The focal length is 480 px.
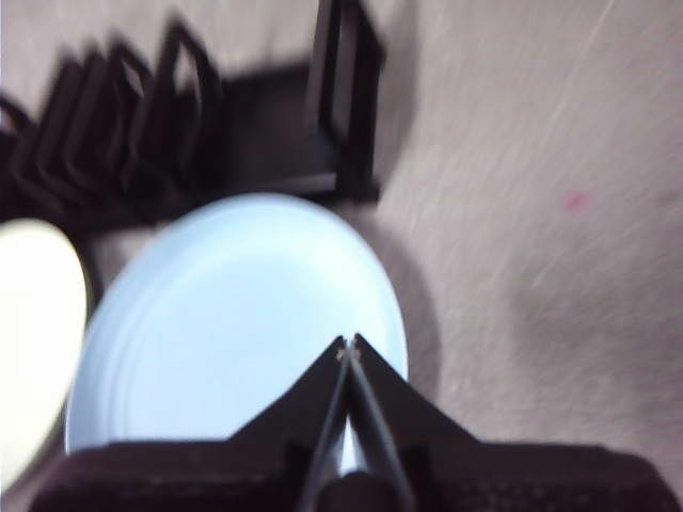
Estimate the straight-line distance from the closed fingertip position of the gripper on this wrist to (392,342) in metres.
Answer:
0.103

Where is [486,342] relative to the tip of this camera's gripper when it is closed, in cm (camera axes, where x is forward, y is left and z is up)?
(9.4, -6.4, -1.6)

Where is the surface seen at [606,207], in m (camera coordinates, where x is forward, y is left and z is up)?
(0.229, -0.121, 0.022)

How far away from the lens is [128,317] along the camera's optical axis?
1.016 ft

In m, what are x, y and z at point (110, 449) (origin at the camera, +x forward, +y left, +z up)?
(0.057, 0.028, -0.023)

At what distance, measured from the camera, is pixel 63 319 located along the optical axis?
0.343 meters

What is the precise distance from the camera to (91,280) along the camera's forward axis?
358 millimetres

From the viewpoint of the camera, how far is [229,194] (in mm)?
306

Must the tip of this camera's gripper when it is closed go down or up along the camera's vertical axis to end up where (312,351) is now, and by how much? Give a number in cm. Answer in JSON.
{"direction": "down", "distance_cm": 2.7}

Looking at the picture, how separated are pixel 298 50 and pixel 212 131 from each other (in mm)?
92

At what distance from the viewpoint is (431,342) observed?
0.238 m

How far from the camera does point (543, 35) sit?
0.279 m

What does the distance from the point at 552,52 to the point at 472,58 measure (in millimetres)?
45

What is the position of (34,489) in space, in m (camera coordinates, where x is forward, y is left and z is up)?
(0.296, 0.195, -0.145)

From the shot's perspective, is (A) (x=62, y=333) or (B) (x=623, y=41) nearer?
(B) (x=623, y=41)

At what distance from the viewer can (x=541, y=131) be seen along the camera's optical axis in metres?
0.256

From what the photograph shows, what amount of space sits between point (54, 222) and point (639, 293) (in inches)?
15.09

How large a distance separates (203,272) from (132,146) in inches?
3.61

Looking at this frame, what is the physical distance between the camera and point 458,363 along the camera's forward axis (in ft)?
0.752

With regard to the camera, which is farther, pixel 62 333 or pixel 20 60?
pixel 20 60

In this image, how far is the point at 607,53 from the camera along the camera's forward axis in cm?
25.8

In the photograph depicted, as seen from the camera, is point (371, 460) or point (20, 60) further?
point (20, 60)

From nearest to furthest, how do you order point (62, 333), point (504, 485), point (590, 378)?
point (504, 485) → point (590, 378) → point (62, 333)

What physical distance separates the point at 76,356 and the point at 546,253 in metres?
0.298

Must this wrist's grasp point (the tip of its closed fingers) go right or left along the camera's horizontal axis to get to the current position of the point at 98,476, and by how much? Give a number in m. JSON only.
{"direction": "left", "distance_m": 0.027}

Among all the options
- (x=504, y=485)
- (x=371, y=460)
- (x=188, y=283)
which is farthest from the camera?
(x=188, y=283)

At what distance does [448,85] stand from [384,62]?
51 mm
